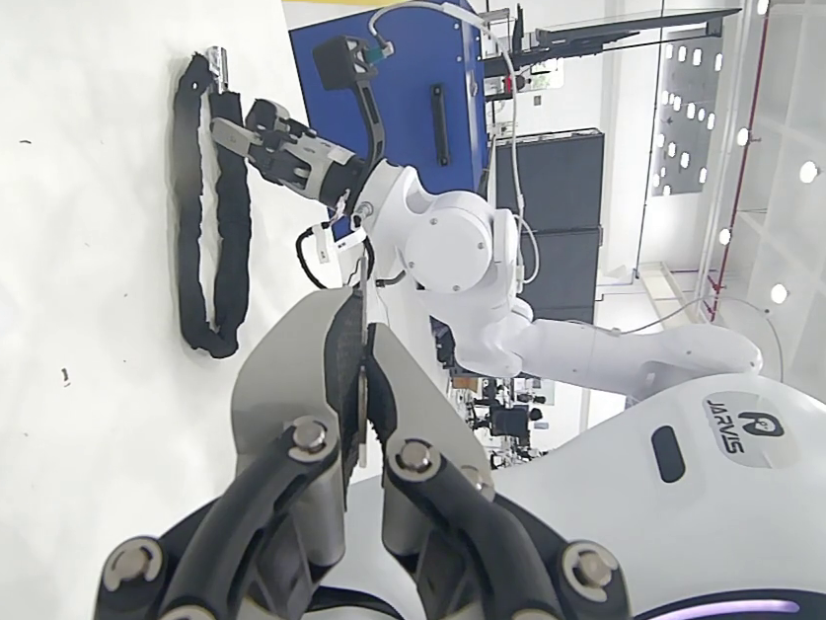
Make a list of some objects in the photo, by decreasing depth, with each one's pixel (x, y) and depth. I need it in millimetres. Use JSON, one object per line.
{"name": "dark gray cabinet", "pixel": [562, 173], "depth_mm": 3583}
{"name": "blue metal cabinet", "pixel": [432, 49], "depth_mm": 789}

